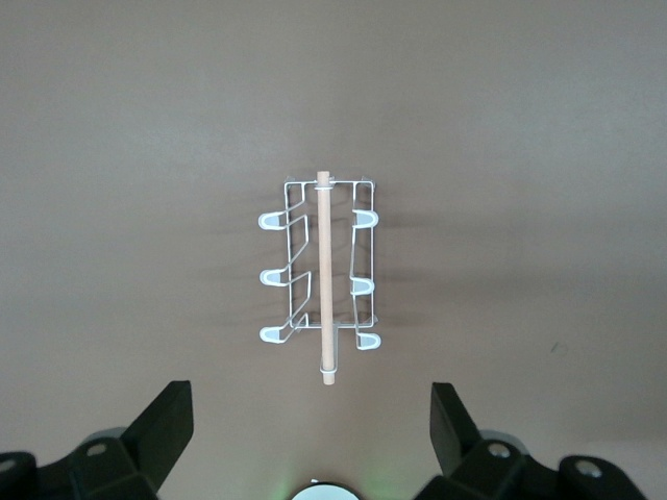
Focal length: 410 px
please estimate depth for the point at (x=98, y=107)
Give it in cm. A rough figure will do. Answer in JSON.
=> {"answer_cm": 60}
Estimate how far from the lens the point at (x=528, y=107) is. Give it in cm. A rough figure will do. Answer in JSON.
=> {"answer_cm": 58}
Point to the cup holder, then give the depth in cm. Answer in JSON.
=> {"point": [362, 285], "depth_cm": 48}
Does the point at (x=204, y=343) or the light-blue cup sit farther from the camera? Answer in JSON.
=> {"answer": null}
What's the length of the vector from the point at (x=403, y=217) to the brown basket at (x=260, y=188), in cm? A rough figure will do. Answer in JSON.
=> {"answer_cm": null}
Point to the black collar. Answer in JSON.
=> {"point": null}
